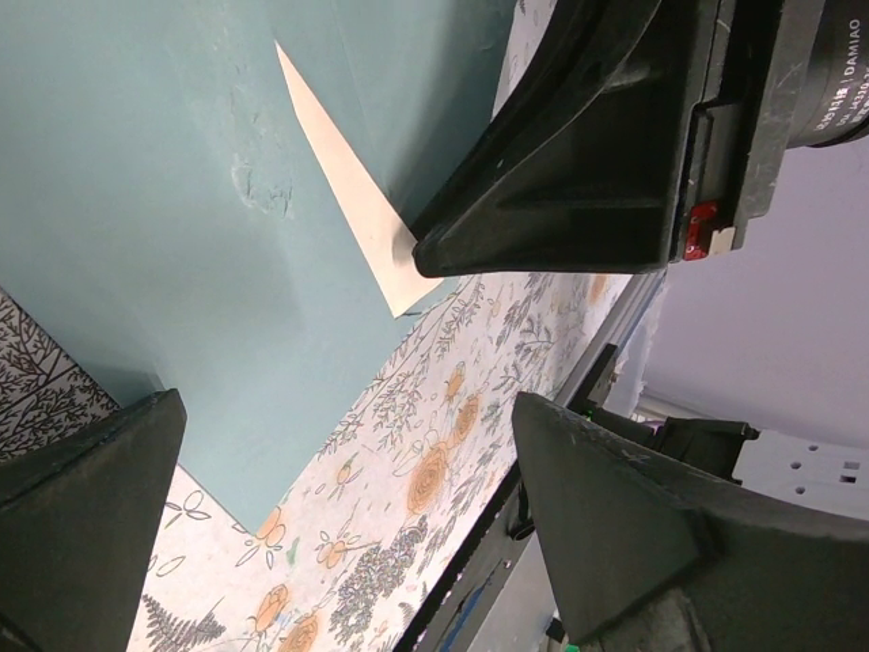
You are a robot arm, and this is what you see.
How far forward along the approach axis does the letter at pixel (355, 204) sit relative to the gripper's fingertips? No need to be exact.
7 cm

